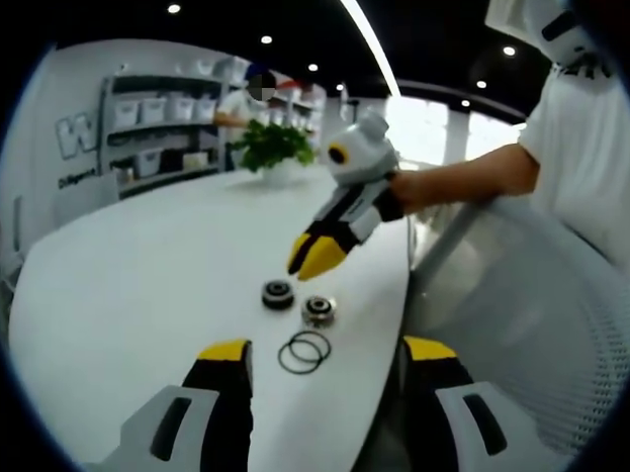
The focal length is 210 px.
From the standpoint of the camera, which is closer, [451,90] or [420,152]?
[451,90]

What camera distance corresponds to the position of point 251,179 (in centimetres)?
108.0

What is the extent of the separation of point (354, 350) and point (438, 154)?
5322 mm

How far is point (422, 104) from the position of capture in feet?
13.135

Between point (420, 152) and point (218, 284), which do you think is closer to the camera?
point (218, 284)

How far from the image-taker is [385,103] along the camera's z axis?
440.3cm

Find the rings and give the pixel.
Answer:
(302, 352)

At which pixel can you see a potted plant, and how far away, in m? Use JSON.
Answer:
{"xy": [274, 147], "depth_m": 0.820}

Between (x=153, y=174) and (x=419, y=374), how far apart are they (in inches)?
99.45

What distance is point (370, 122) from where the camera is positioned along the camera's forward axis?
0.651 ft

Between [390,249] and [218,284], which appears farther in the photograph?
[390,249]

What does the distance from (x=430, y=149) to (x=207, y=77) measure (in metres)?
4.681

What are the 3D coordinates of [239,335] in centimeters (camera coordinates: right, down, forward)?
(-8.6, 11.0, 21.3)

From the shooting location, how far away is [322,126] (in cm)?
495.1

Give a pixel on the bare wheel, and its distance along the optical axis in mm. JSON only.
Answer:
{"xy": [319, 309], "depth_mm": 237}

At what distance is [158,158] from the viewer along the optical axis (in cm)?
173.5

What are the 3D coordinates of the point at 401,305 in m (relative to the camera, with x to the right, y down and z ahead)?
(0.122, 0.098, 0.275)

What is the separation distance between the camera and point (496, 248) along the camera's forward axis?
0.188m

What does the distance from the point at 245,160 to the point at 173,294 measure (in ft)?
2.440

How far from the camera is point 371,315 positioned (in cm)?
25.6
